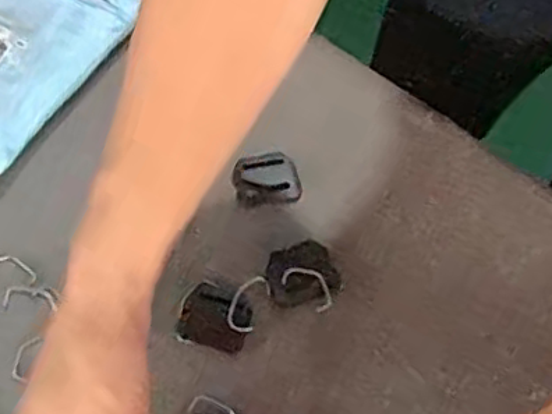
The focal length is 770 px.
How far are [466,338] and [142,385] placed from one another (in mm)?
197

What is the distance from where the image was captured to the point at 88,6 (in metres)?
0.519

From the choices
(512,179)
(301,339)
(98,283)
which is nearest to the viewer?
(98,283)

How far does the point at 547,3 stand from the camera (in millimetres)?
542

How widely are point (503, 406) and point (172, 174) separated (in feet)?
0.736

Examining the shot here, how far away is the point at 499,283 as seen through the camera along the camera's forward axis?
0.447 meters

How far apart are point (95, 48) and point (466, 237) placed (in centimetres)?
26.5

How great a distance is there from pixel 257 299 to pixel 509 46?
26.6 centimetres

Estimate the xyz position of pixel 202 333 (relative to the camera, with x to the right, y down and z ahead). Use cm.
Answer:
(-4.1, 7.2, 43.0)

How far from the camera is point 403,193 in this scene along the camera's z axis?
478 millimetres

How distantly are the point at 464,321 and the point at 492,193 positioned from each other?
85mm

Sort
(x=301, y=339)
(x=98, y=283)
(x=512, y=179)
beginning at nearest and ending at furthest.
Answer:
(x=98, y=283) < (x=301, y=339) < (x=512, y=179)

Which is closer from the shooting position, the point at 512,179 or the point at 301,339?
the point at 301,339

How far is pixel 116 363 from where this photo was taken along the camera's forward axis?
0.312m

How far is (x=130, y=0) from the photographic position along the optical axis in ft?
1.732

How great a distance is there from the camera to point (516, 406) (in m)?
0.413

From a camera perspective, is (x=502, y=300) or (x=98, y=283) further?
(x=502, y=300)

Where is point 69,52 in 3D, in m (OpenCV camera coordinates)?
(-0.134, -0.099, 0.503)

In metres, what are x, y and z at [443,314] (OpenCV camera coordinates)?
(0.094, 0.061, 0.438)

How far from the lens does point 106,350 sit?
12.22 inches

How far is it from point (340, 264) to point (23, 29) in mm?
258

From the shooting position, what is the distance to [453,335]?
43.2 centimetres

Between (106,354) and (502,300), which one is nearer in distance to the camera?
(106,354)
